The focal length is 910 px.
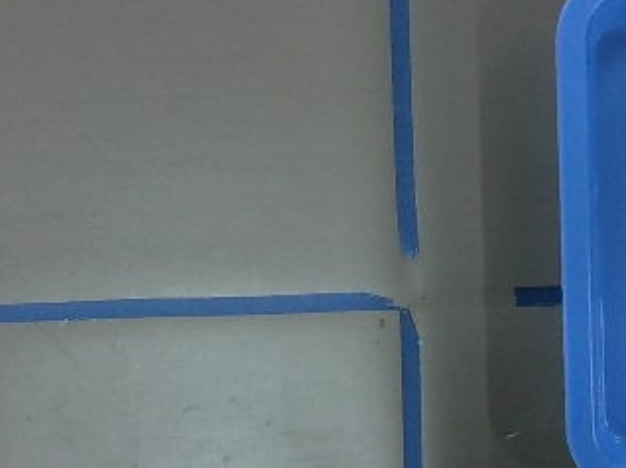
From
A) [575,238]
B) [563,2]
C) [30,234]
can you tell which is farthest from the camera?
[30,234]

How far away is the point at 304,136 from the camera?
0.486 meters

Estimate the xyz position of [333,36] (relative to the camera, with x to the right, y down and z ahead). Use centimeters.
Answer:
(1.1, -10.4, 48.3)

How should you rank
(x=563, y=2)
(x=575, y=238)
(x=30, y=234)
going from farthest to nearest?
1. (x=30, y=234)
2. (x=563, y=2)
3. (x=575, y=238)

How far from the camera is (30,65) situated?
499 millimetres

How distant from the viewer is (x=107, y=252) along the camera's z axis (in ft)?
1.632

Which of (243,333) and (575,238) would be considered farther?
(243,333)

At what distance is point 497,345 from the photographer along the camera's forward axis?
1.567 ft

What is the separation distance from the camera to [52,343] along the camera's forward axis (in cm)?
50.1

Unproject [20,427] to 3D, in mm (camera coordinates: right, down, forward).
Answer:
(-159, 106, 504)

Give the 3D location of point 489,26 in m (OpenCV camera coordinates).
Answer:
(0.092, -0.108, 0.475)

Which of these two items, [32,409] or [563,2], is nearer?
[563,2]

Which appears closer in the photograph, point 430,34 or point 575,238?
point 575,238

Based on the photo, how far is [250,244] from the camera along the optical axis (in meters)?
0.490

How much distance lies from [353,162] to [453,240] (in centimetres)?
6.7

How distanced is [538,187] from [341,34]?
0.429 ft

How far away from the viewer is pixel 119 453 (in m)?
0.499

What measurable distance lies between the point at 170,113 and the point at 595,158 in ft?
0.737

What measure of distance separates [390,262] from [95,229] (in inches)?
6.27

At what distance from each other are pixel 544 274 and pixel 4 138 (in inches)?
11.66

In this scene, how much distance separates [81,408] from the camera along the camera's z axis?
0.500 metres

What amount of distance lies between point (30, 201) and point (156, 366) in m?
0.111

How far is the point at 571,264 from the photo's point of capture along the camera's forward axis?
0.441 meters
